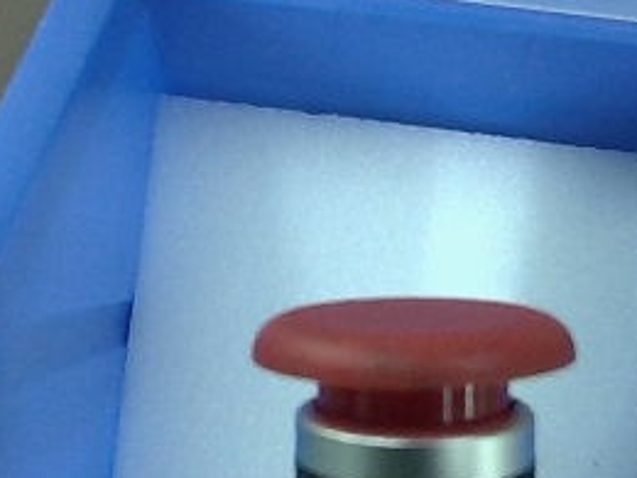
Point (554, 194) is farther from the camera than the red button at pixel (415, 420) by 141 mm.
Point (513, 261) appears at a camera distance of 284 mm.
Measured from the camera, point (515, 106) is 274 mm away.
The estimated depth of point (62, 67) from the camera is 216 mm.
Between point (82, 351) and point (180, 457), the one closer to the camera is point (82, 351).
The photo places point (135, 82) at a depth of 258 mm.
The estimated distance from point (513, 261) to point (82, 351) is 109 mm.
